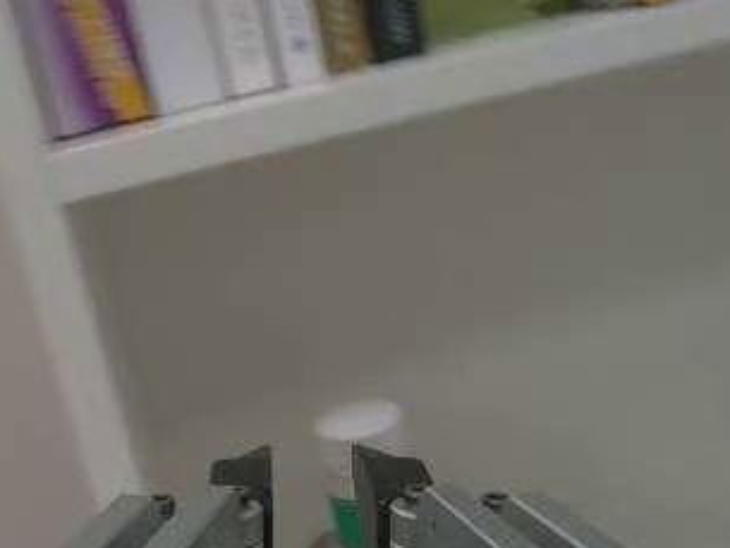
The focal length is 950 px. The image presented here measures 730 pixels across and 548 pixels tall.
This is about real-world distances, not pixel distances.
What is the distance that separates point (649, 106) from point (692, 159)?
5.0 cm

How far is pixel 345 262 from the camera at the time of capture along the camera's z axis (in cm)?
60.9

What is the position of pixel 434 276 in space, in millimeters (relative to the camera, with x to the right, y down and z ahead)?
(44, 2, 628)

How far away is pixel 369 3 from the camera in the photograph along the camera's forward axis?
39.1 cm

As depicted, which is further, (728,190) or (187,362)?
(728,190)

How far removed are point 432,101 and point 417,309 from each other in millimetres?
291

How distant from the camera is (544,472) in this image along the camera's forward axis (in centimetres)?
68.3

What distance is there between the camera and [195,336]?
59.2 centimetres

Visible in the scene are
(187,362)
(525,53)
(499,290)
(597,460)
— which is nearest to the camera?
(525,53)

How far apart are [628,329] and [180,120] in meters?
0.425

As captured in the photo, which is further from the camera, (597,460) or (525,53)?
(597,460)

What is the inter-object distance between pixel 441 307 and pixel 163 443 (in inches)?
7.99

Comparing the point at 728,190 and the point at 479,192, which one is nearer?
the point at 479,192

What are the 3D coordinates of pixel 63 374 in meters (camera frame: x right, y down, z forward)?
(-0.110, 0.037, 0.334)

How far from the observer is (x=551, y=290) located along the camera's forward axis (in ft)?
2.145

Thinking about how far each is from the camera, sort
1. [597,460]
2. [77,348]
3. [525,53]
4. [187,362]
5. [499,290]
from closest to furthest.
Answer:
[77,348] < [525,53] < [187,362] < [499,290] < [597,460]

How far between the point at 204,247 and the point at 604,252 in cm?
27.3

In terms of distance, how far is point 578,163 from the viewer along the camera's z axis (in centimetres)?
64.0

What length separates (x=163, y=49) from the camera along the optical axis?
37.9 centimetres

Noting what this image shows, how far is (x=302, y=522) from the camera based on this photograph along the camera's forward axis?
63.8cm

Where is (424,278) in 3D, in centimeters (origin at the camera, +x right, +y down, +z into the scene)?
(3.8, 0.3, 62.7)

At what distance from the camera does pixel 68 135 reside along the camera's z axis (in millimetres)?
377

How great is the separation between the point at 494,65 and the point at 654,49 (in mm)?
65
